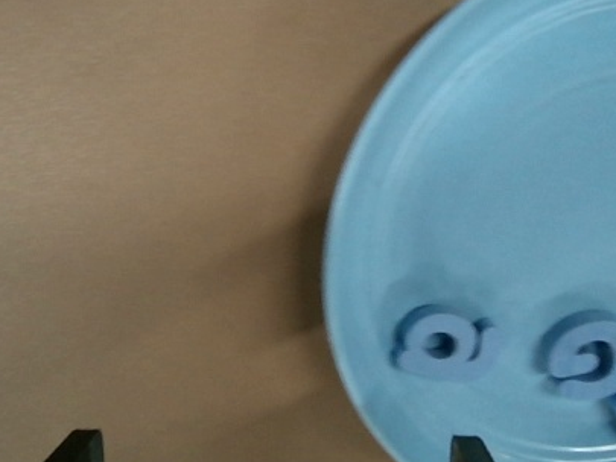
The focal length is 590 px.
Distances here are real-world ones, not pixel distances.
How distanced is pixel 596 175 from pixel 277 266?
0.354 feet

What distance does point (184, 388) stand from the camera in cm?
21.2

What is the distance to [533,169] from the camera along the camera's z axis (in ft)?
0.61

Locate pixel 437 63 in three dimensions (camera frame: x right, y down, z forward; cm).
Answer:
(3.6, -4.6, 16.3)

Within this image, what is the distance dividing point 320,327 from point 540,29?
0.12m

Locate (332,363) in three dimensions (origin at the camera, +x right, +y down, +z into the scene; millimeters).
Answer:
(9, 48, 210)

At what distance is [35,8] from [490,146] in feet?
0.47

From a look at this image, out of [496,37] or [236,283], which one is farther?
[236,283]

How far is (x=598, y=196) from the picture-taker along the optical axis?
19.0 cm

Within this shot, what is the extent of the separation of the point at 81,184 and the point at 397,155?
0.332ft

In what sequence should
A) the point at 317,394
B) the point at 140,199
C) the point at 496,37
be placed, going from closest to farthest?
the point at 496,37, the point at 140,199, the point at 317,394

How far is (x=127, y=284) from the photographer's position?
0.659ft

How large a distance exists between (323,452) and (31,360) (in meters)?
0.11

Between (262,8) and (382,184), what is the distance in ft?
0.21

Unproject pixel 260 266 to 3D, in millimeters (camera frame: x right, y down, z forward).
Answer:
(-16, 12, 199)

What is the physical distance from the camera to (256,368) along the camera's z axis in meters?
0.21

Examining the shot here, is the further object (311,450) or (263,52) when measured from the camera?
(311,450)

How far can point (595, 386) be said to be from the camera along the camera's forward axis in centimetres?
20.0

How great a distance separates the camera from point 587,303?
0.20m

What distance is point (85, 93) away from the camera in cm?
18.3

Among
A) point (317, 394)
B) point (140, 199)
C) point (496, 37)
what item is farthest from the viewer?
point (317, 394)

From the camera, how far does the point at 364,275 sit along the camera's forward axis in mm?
186

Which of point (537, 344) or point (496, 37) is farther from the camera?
point (537, 344)
